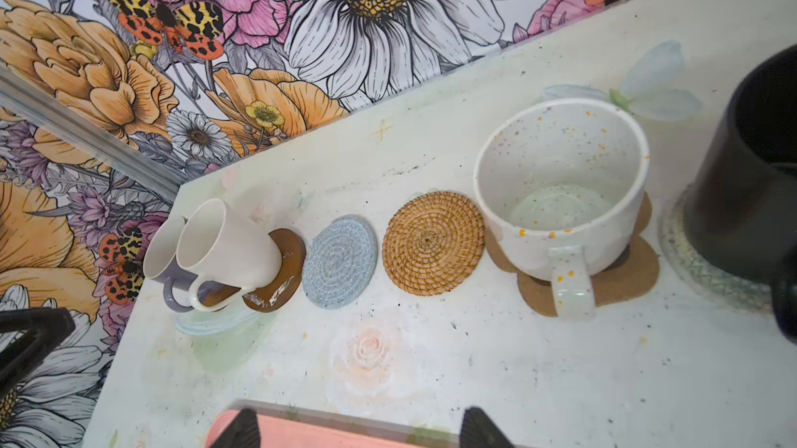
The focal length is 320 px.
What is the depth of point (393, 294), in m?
0.33
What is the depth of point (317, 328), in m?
0.37
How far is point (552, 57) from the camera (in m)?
0.34
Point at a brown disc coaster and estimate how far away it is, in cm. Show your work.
Pixel: (434, 237)
Endpoints: (433, 192), (433, 295)
Apparent span = 295 - 192 = 103 px
Physical span ≈ 10.4 cm
Depth = focal length · physical span / apparent span = 320 · 10.4 / 103 = 32.3 cm
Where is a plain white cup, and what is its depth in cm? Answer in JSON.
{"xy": [228, 251], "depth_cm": 34.9}
